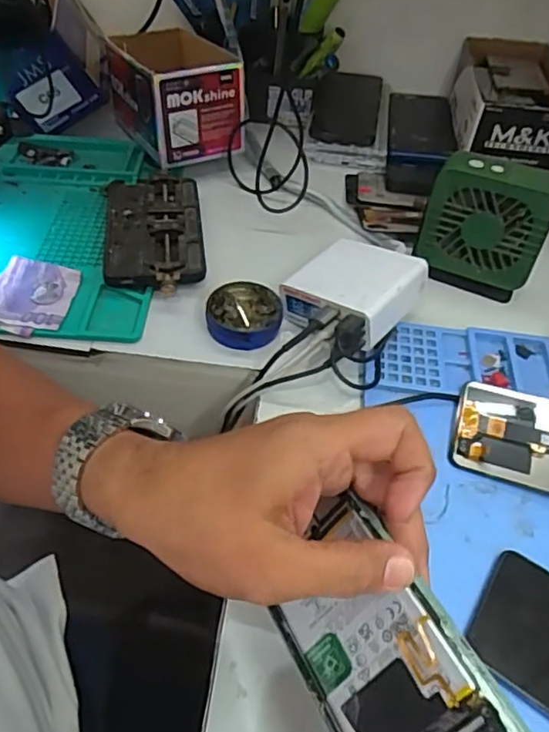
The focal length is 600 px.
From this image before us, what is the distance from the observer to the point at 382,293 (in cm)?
45.2

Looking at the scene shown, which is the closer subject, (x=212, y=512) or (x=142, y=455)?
(x=212, y=512)

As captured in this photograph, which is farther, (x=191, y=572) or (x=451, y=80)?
(x=451, y=80)

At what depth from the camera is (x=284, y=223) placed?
577mm

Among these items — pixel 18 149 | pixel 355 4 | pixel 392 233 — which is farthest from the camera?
pixel 355 4

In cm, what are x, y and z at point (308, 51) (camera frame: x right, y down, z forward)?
(3.7, -35.1, 64.9)

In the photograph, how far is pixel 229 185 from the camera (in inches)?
24.42

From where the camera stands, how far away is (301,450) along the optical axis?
252 mm

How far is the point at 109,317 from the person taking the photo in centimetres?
48.7

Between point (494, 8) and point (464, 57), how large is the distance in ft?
0.194

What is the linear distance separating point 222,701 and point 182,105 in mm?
484

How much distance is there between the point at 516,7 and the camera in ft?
2.190

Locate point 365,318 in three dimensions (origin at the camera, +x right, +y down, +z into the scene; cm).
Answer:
(6.5, -3.5, 44.1)

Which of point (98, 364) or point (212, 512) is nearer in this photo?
point (212, 512)

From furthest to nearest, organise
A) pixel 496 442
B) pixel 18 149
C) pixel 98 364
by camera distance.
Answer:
1. pixel 18 149
2. pixel 98 364
3. pixel 496 442

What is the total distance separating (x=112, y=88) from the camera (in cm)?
65.9

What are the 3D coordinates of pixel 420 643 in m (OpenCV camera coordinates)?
(0.060, 0.114, 0.264)

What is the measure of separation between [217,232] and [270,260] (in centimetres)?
6.0

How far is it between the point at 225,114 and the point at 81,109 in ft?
0.573

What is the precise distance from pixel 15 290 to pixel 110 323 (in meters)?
0.092

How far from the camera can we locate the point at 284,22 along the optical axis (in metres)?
0.626

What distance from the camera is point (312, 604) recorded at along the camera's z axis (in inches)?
11.83

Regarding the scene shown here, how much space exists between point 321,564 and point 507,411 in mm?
238
